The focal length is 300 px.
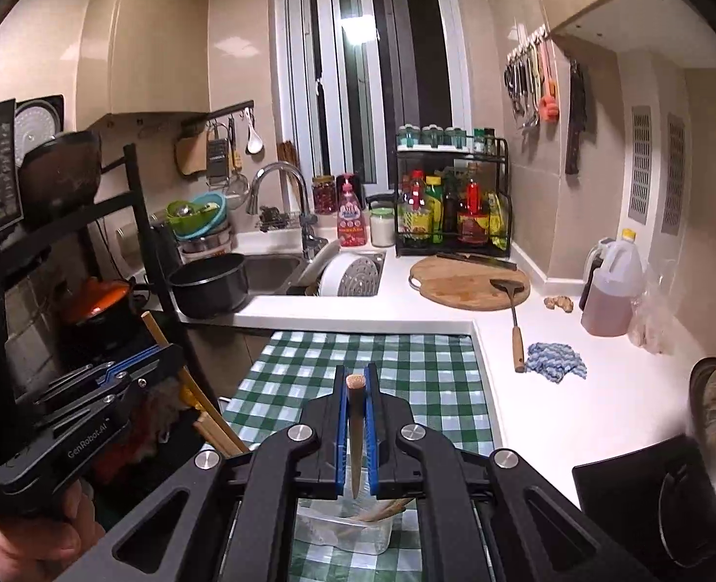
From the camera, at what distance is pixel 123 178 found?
843 mm

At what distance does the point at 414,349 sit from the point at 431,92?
39.45 inches

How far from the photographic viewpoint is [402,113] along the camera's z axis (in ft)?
3.469

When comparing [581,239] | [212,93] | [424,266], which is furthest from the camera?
[212,93]

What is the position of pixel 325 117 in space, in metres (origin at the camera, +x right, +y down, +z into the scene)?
(-0.136, -0.741, 1.123)

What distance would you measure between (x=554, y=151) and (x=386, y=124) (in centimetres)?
71.7

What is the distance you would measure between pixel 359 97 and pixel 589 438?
131.1 centimetres

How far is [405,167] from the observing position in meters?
1.010

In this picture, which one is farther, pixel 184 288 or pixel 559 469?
pixel 184 288

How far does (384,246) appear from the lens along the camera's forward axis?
1.133m

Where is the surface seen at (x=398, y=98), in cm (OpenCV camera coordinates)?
(16.6, -77.9, 102.9)

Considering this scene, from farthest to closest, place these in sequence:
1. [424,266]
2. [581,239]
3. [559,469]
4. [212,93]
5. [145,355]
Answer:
[212,93] > [424,266] > [581,239] > [559,469] > [145,355]

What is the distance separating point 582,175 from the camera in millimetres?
542

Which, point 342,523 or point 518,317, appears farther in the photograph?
point 518,317

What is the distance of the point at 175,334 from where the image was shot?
785 millimetres

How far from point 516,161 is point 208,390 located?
130.2 cm

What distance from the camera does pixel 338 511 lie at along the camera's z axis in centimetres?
22.1

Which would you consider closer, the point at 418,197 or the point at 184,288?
the point at 184,288

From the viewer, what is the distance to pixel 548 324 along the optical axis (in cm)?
60.1

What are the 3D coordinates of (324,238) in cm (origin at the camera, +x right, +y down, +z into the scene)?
(-12.3, -19.3, 109.4)

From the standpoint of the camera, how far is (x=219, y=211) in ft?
3.582

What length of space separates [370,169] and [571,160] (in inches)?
32.51

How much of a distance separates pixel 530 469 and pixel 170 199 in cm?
149.3
